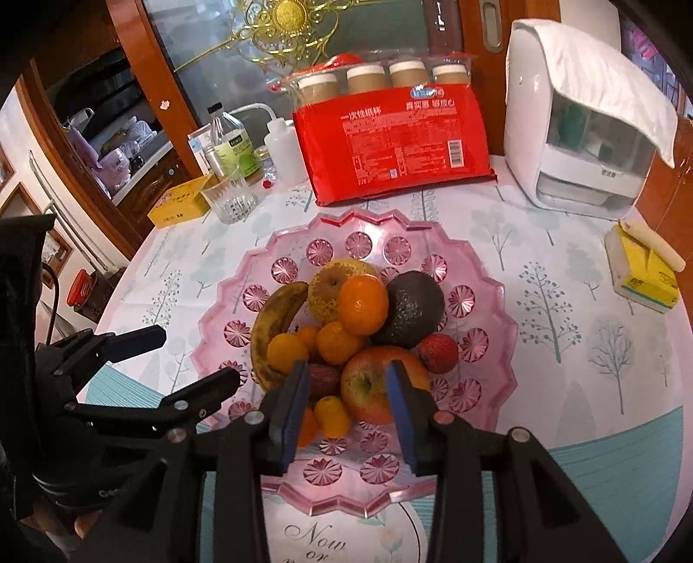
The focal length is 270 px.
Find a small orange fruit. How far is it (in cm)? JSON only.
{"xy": [338, 344], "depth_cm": 21.0}
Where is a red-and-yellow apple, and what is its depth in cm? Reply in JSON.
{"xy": [364, 393], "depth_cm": 18.5}
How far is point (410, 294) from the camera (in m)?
0.21
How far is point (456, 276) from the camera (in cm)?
22.9
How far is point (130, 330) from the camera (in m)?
0.35
